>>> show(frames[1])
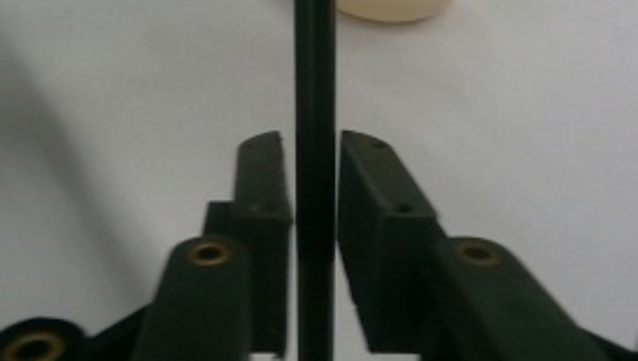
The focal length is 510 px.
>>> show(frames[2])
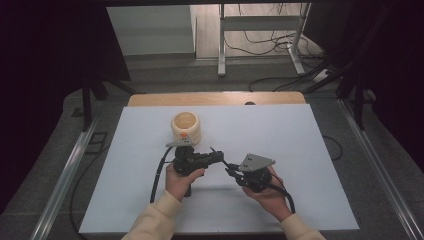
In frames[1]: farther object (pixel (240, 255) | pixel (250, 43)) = pixel (250, 43)
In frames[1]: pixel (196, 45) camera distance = 24.8 centimeters
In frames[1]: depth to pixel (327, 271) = 9.1 centimeters
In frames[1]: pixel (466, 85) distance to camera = 26.7 centimeters
